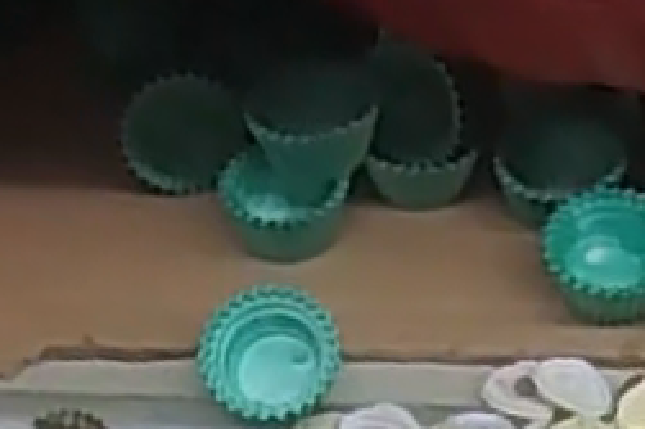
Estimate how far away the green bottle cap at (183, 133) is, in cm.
43.3
